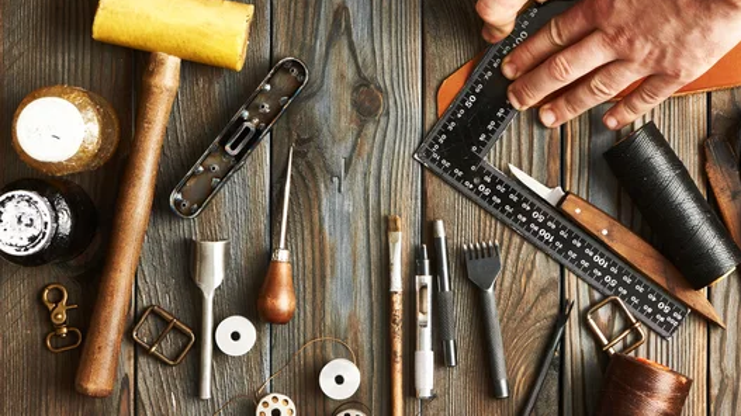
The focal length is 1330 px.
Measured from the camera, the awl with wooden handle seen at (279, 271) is 842 millimetres away.
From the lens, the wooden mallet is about 827 millimetres away.
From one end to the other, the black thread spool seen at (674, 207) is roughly 107 millimetres.
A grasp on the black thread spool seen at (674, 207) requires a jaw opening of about 39 millimetres.
